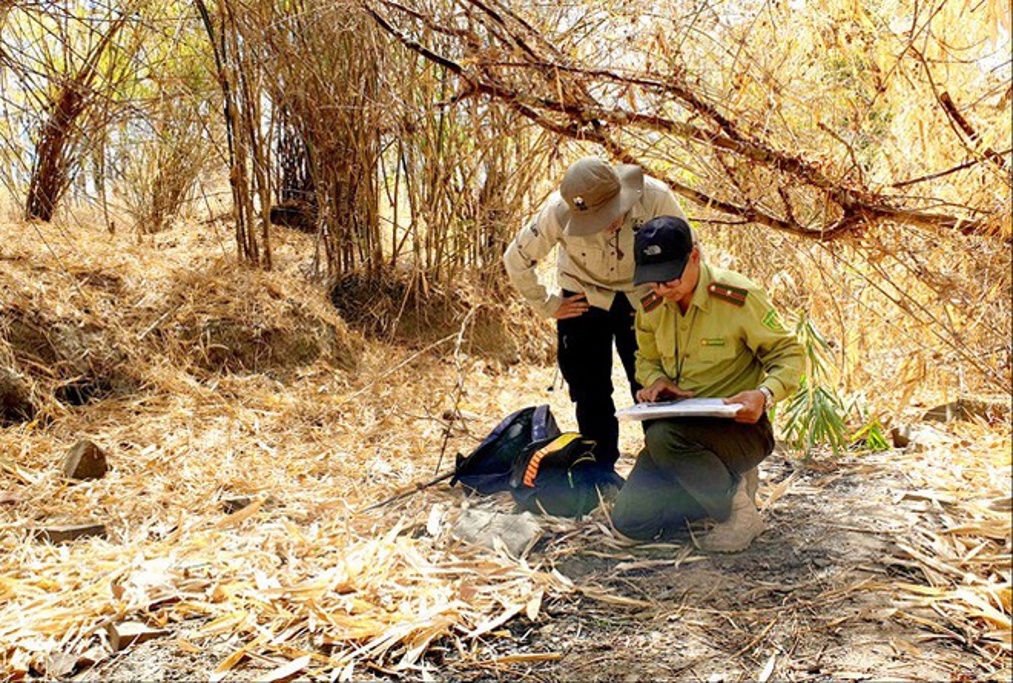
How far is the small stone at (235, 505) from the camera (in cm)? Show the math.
Edge pixels: (221, 507), (252, 501)
Physical span ≈ 10.7 cm
Apparent span = √((252 − 221)² + (507 − 501)²) = 32 px
Focal length ≈ 930 px
Distance from the camera = focal length × physical span / apparent span = 930 × 10.7 / 32 = 311.0 cm
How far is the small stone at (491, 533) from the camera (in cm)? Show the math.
Edge pixels: (458, 517), (538, 538)
Physical span ≈ 24.3 cm
Apparent span = √((538 − 458)² + (538 − 517)²) = 83 px
Distance from the camera = focal length × physical span / apparent span = 930 × 24.3 / 83 = 272.3 cm
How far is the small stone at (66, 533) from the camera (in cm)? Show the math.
Edge pixels: (34, 536), (106, 532)
Physical span ≈ 22.2 cm
Apparent span = √((106 − 34)² + (536 − 532)²) = 72 px
Distance from the camera = focal length × physical span / apparent span = 930 × 22.2 / 72 = 286.8 cm
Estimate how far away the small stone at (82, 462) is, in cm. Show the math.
Edge pixels: (62, 465), (108, 465)
Physical span ≈ 16.5 cm
Apparent span = 108 − 62 = 46 px
Distance from the camera = focal length × physical span / apparent span = 930 × 16.5 / 46 = 333.6 cm
